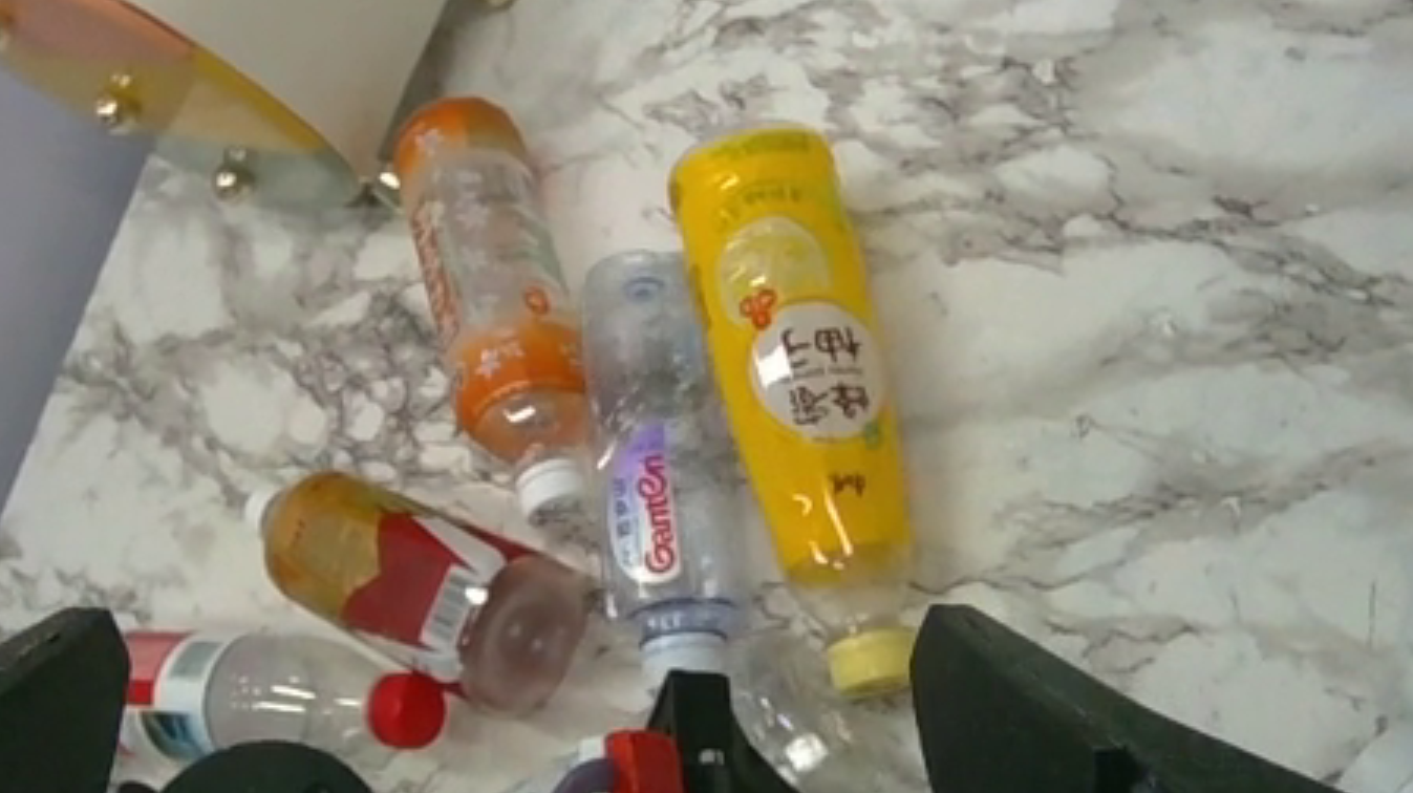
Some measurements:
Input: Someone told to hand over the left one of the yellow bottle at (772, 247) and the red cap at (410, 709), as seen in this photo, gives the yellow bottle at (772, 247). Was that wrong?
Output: yes
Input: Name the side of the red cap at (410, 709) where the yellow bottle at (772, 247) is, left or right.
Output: right
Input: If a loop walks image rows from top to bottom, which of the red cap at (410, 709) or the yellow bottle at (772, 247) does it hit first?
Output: the yellow bottle
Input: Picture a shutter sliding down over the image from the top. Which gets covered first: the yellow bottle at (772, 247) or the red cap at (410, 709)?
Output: the yellow bottle
